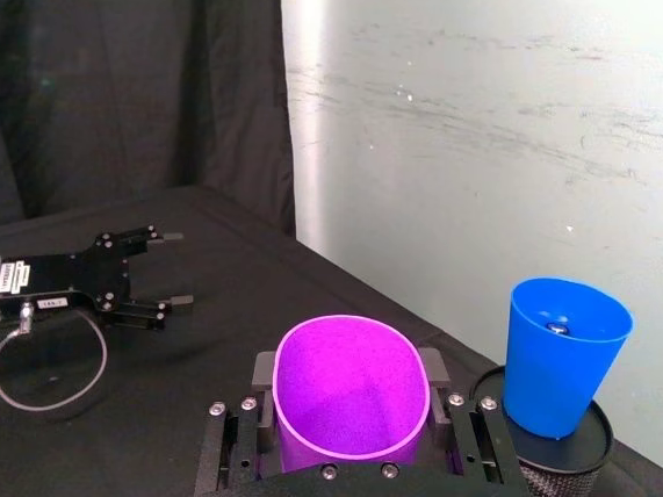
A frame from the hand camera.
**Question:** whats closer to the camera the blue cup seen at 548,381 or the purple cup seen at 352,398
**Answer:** The purple cup

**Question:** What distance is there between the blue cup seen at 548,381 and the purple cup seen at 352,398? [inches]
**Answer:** 5.8in

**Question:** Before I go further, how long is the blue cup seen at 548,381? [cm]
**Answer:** 9.4cm

